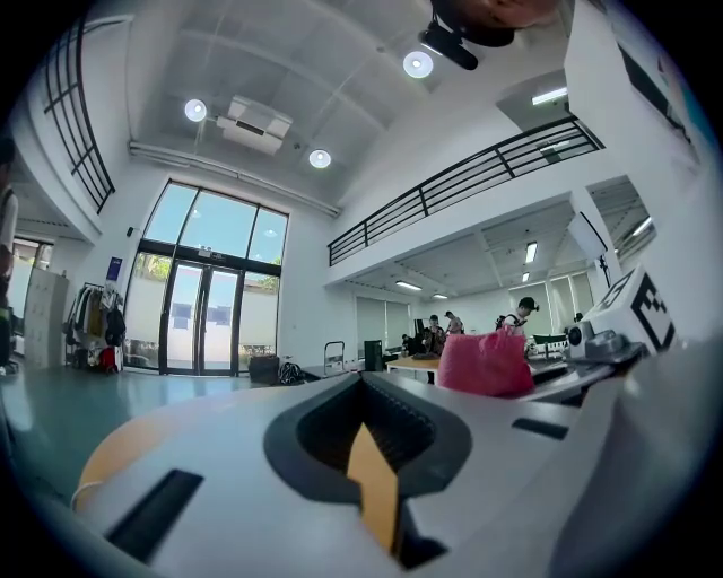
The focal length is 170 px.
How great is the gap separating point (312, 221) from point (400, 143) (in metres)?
3.278

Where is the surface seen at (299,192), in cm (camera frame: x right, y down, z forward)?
(-174.5, -273.9, 432.0)

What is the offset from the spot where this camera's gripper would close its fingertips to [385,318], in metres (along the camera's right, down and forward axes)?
(0.932, 1.121, 6.333)

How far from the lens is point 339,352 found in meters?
3.868

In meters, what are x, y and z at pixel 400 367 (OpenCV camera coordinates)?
(0.697, 1.412, 2.836)

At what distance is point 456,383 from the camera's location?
114mm

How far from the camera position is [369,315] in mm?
5939

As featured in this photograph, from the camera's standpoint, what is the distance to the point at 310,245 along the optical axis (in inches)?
188.31

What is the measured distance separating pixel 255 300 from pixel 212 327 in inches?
46.35

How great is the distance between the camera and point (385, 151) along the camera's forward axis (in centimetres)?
371.5

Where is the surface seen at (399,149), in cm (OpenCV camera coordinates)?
(92.6, -339.7, 342.6)

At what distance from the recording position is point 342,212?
497.7 centimetres

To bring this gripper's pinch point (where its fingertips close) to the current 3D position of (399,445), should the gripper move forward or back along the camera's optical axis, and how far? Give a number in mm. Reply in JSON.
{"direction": "back", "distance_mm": 46}

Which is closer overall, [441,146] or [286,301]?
[441,146]

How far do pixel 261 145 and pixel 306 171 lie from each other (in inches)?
60.12

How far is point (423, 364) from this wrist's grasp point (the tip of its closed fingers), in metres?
3.198

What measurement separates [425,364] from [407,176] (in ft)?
12.664

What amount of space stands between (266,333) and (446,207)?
15.356 feet

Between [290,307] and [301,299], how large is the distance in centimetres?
35.5

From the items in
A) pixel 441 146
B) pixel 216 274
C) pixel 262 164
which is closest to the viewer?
pixel 441 146

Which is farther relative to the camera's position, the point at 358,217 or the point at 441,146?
the point at 358,217

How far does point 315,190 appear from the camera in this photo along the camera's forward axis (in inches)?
188.28

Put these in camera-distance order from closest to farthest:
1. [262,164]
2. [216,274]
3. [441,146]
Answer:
[441,146] < [216,274] < [262,164]

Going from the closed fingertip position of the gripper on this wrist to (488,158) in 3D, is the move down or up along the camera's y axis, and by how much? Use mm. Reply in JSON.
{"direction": "up", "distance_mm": 2229}

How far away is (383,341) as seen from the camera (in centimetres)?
612.3

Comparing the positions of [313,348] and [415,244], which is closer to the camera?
[415,244]

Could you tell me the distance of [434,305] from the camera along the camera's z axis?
7.032 m
